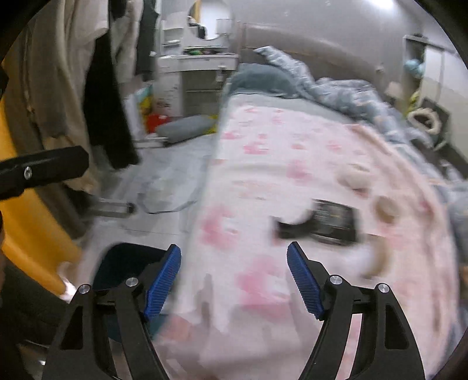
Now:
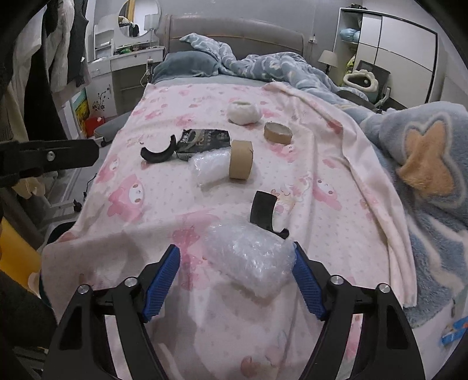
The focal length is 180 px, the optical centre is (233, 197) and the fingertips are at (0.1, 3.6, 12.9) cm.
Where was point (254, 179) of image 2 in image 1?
[384, 273]
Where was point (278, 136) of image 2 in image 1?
[389, 217]
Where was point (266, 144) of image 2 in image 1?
[378, 225]
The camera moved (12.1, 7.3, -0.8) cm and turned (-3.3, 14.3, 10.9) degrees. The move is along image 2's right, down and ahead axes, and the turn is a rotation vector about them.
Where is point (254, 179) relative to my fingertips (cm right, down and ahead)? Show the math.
Match in image 1: (384, 273)
Lens distortion: too large to triangulate
Depth ≈ 20.6 cm
Right of the camera = (x − centre x) × depth ÷ focal length = (254 − 233) × 20.6 ÷ 180 = 2.4 cm
Down from the camera = (y − centre y) × depth ÷ focal length = (179 − 197) × 20.6 ÷ 180 = -2.1 cm
From the fingertips = (right, down, depth) − fingertips = (2.4, -2.1, 20.6) − (0.1, 3.6, 12.9) = (2.3, -5.7, 7.7) cm
If I closed now, would that point be between the fingertips? no
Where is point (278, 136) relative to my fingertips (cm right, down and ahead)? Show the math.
Match in image 1: (389, 217)
Lens distortion: significant, but it mostly cancels in the depth
Without the rotation = (389, 217) rotated by (3.3, -14.3, -10.9) degrees = (323, 183)
Disparity in y = 183 − 136 = 47 px
Pixels from centre = 183 − 197 = -14 px
Depth = (focal length × move down − pixels from centre × move ahead) ÷ disparity = (180 × 7.3 − (-14) × (-0.8)) ÷ 47 = (1314 − 11.2) ÷ 47 = 1302.8 ÷ 47 = 27.7 cm
Right of the camera ≈ 7.4 cm
Down from the camera ≈ -9.9 cm
From the fingertips = (right, down, depth) − fingertips = (7.4, -9.9, 27.7) − (0.1, 3.6, 12.9) = (7.3, -13.5, 14.8) cm
If I closed now, would that point be between the fingertips? no
